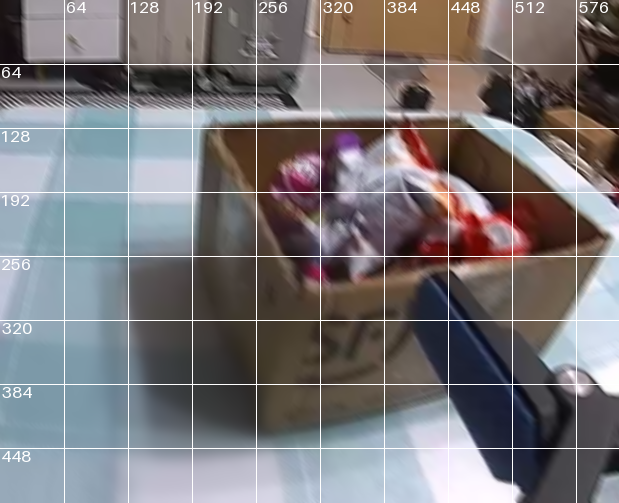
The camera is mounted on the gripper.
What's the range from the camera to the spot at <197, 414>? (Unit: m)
0.322 metres

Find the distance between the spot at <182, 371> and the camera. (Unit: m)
0.346 metres

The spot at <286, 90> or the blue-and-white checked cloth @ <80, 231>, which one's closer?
The blue-and-white checked cloth @ <80, 231>

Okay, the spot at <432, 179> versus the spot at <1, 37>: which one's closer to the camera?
The spot at <432, 179>

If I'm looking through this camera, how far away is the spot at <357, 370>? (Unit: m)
0.290 metres

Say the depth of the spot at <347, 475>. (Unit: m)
0.305 metres

